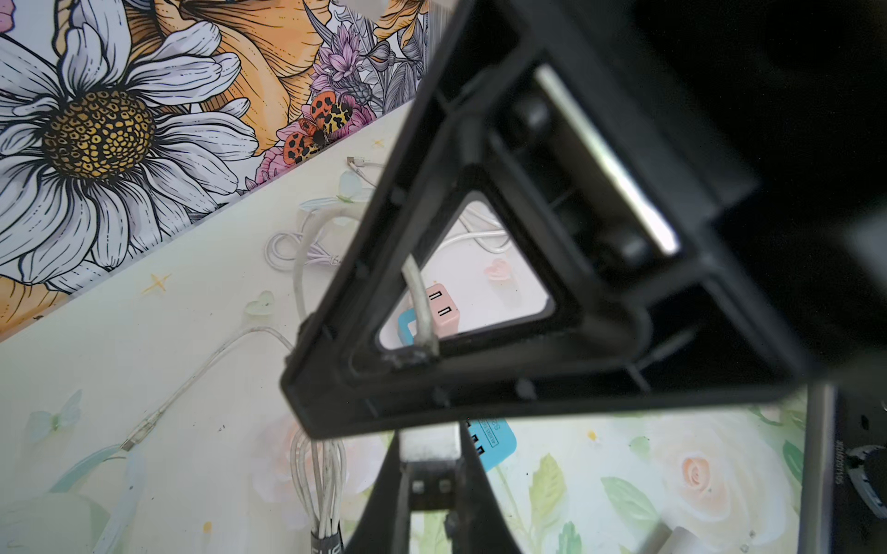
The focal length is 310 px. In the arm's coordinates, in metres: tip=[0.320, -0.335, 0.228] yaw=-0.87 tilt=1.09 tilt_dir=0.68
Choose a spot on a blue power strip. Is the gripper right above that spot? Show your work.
Blue power strip: pixel (491, 433)
Spot straight below the gripper: (434, 443)
Offset right in the image ≈ 0.059 m
Offset up in the image ≈ 0.035 m
Image right, in the arm's axes = (cos(yaw), sin(yaw)) = (cos(-0.87), sin(-0.87)) = (0.645, -0.764)
Image up, in the arm's axes = (-sin(yaw), cos(yaw)) = (0.764, 0.645)
Move = offset right × image right + offset up × image up = 0.059 × (0.645, -0.764) + 0.035 × (0.764, 0.645) = (0.065, -0.023) m
Target = tip + move = (0.320, -0.335) + (0.065, -0.023) = (0.385, -0.358) m
Distance to move = √(0.065² + (-0.023)²) = 0.069 m
Lined up (within 0.02 m)? 0.069 ≥ 0.02, so no
